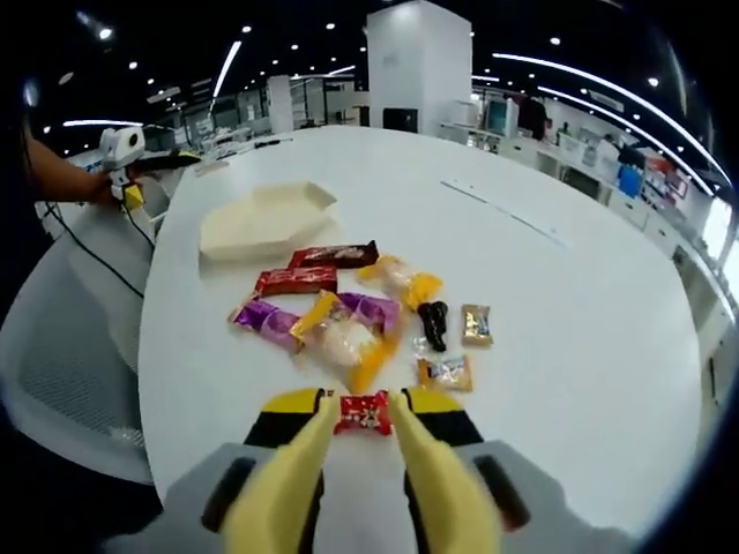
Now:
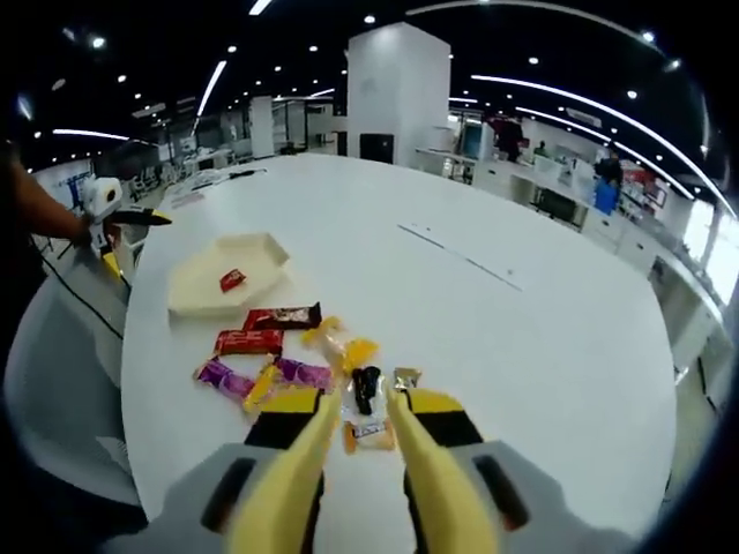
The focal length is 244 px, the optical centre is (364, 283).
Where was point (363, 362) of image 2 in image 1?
[430, 297]
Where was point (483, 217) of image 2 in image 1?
[518, 182]
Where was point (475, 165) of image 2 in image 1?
[500, 141]
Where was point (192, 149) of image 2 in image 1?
[209, 130]
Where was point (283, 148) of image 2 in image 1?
[303, 125]
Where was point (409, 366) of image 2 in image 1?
[475, 303]
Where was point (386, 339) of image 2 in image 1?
[448, 277]
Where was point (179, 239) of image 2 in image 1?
[205, 203]
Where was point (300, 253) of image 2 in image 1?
[343, 200]
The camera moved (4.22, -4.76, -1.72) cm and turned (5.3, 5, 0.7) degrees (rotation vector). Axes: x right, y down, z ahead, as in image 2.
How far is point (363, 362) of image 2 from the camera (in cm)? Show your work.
In image 1: (430, 297)
Lens distortion: small
With the camera's turn undone = (430, 297) rotated by (-5.3, -5, -0.7) degrees = (408, 319)
Disparity in x = 408 − 363 = 45 px
Pixels from centre = 408 − 364 = 44 px
Depth = (focal length × move right − pixels from centre × move ahead) ÷ disparity = (244 × 4.22 − 44 × (-1.72)) ÷ 45 = (1029.68 − (-75.68)) ÷ 45 = 1105.36 ÷ 45 = 24.6 cm
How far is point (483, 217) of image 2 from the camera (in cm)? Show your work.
In image 1: (518, 182)
Lens distortion: too large to triangulate
Depth ≈ 60.6 cm
